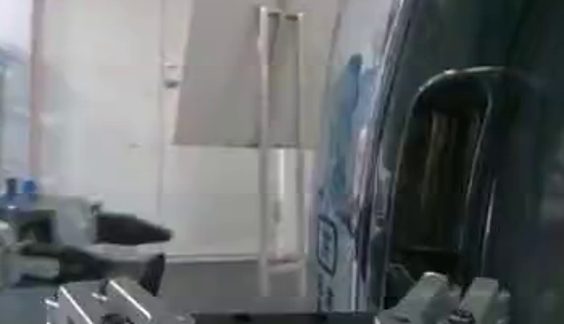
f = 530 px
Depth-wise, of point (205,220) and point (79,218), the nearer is point (79,218).
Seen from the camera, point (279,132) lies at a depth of 1.54 meters.
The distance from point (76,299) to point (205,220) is 3.49 meters.
